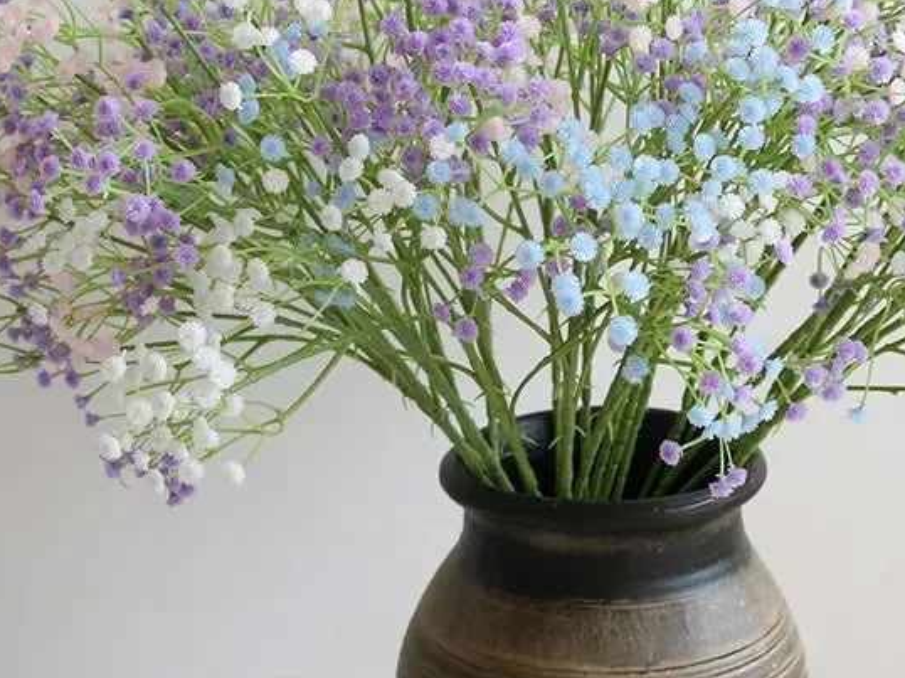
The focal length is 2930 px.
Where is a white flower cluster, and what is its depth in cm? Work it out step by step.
Location: (172, 407)
Endpoints: (147, 475), (202, 323)
Span in pixels = sqrt((202 - 147)**2 + (475 - 323)**2) = 162 px
Actual span ~ 5.6 cm
Distance from the camera = focal length * actual span / span in pixels = 2930 * 5.6 / 162 = 101.3 cm
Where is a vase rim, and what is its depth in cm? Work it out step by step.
Location: (592, 510)
Endpoints: (444, 493), (746, 503)
Span in pixels = sqrt((746 - 444)**2 + (503 - 493)**2) = 302 px
Actual span ~ 11.1 cm
Distance from the camera = focal length * actual span / span in pixels = 2930 * 11.1 / 302 = 107.7 cm
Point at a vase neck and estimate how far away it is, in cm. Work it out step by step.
Location: (599, 552)
Endpoints: (458, 549), (749, 552)
Span in pixels = sqrt((749 - 458)**2 + (552 - 549)**2) = 291 px
Actual span ~ 10.9 cm
Distance from the camera = focal length * actual span / span in pixels = 2930 * 10.9 / 291 = 109.7 cm
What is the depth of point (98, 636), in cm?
133.3
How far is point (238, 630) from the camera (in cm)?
134.9
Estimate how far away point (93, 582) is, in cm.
132.6
